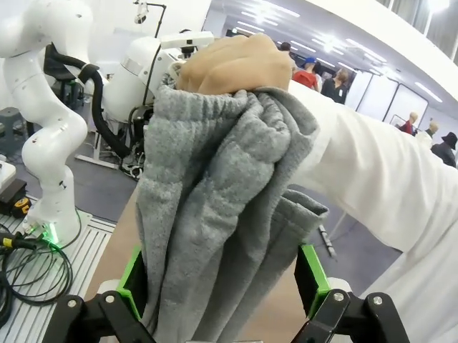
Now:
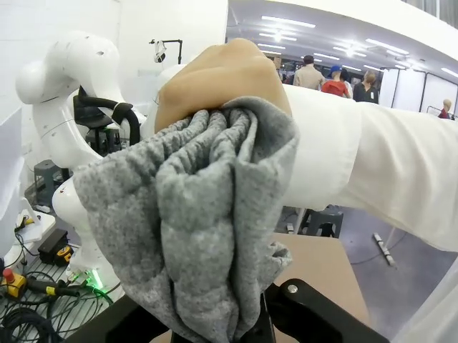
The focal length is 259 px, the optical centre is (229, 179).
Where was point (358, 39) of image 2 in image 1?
[338, 37]
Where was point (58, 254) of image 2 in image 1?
[16, 205]
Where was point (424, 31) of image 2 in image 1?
[407, 44]
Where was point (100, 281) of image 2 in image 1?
[56, 235]
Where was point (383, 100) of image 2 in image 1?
[350, 99]
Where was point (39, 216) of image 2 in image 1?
[0, 164]
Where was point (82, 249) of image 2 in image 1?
[42, 201]
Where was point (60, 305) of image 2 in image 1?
[15, 258]
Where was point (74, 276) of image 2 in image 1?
[31, 228]
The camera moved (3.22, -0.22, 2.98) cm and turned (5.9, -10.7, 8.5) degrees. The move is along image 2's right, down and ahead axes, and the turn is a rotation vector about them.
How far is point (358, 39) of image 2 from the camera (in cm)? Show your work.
Same point in image 1: (338, 37)
Lens distortion: too large to triangulate
Estimated depth ≈ 435.7 cm
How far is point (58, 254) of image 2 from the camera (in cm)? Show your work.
Same point in image 1: (16, 205)
Lens distortion: too large to triangulate
Estimated depth ≈ 78.2 cm
